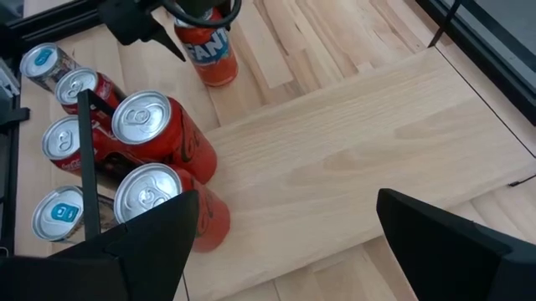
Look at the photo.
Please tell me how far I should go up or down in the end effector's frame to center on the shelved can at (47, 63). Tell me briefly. It's 0.04 meters up.
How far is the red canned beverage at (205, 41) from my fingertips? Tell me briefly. It's 0.31 meters.
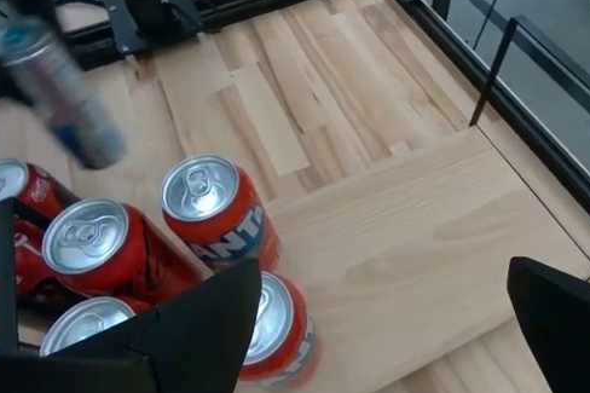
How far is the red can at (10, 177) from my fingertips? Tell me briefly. It's 0.38 meters.
